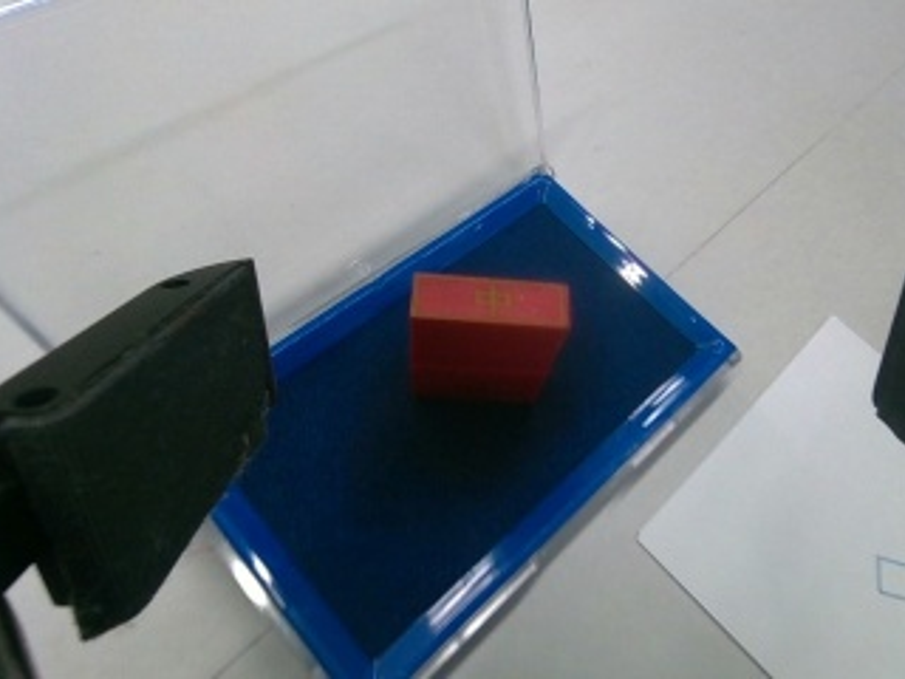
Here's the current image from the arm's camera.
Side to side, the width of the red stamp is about 33 mm.
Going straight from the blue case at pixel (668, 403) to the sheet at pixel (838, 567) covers 66 mm.
